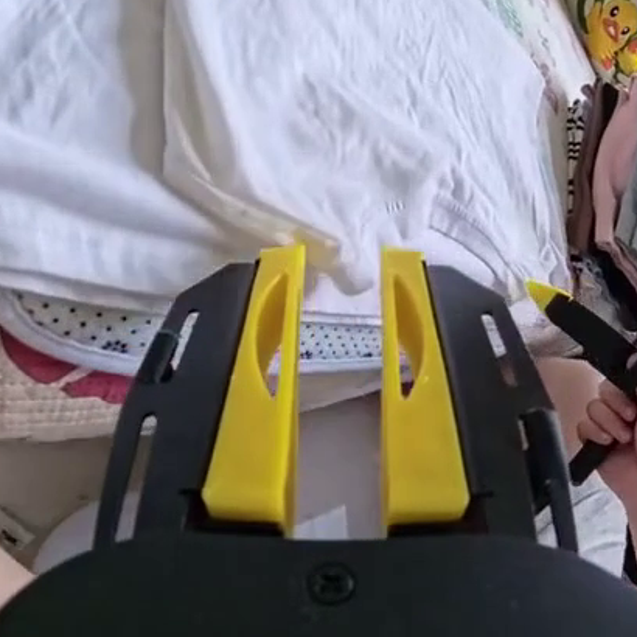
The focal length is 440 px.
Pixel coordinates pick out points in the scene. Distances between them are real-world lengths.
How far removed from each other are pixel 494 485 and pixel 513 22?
767 millimetres

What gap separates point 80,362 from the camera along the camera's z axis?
0.538 feet

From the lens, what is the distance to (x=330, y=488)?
3.067 feet

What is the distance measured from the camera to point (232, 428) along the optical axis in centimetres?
7.8

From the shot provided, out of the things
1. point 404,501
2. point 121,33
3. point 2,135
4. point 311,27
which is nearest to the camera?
point 404,501

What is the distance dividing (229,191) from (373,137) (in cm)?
12.5

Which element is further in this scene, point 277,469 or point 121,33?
point 121,33

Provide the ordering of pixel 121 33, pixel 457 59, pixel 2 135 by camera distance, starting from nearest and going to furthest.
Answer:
1. pixel 2 135
2. pixel 121 33
3. pixel 457 59

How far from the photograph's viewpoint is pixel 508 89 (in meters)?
0.422

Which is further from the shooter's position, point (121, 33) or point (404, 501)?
point (121, 33)

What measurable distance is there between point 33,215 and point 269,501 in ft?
0.418

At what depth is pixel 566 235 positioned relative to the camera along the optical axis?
618 mm

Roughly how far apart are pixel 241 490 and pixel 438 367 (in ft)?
0.145

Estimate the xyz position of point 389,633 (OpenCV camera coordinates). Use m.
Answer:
(0.008, 0.039, 0.047)

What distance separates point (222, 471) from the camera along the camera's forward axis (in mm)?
72

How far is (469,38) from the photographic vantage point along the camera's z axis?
360 mm

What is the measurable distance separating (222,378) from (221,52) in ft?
0.530

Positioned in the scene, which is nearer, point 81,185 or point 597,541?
point 81,185

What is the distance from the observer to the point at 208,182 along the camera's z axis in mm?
168

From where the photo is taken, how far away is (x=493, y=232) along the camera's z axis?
1.187 ft

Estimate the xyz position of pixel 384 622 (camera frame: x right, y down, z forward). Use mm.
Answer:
(8, 38, 48)

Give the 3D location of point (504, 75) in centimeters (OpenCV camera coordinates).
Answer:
(21.2, -27.0, 41.6)

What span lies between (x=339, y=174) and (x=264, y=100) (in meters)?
0.061
